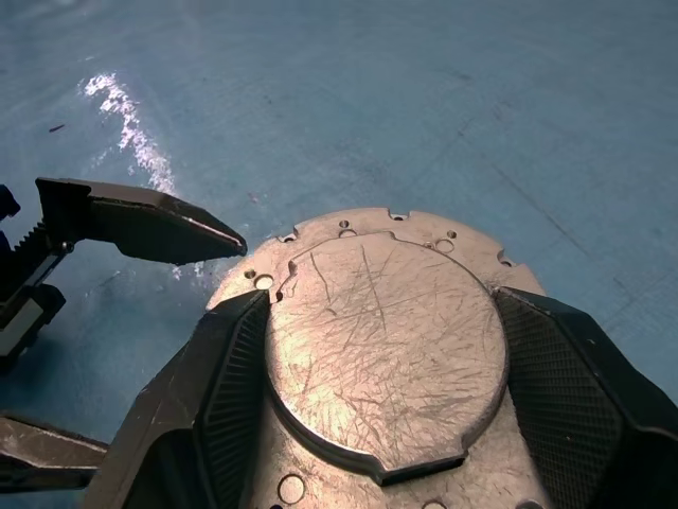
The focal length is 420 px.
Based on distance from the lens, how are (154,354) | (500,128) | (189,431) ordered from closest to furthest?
(189,431), (154,354), (500,128)

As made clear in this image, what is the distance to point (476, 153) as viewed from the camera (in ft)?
0.657

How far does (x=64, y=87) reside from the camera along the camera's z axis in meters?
0.306

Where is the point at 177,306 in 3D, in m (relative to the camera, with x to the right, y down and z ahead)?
(-0.064, 0.021, 0.170)

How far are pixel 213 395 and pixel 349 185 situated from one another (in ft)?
0.484

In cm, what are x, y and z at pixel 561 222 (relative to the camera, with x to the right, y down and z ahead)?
(9.3, -1.4, 17.0)

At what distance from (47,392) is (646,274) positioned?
0.226 metres

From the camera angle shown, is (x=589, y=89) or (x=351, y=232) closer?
(x=351, y=232)

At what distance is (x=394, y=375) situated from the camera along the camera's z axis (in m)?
0.085

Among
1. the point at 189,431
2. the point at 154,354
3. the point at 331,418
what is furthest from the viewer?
the point at 154,354

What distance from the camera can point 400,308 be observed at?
0.096 m

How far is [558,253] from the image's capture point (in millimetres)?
162

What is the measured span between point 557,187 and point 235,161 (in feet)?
0.515

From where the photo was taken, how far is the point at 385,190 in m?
0.195

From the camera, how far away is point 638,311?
14.4 cm

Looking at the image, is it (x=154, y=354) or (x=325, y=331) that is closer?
(x=325, y=331)

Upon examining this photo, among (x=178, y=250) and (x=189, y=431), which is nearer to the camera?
(x=189, y=431)

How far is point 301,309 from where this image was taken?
0.099 meters

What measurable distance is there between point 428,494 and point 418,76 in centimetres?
23.0

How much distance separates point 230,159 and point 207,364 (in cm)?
17.3

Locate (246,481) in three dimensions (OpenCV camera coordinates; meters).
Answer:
(-0.017, 0.043, 0.080)

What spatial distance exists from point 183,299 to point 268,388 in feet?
0.315

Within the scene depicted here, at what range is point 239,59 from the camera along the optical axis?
0.959 ft
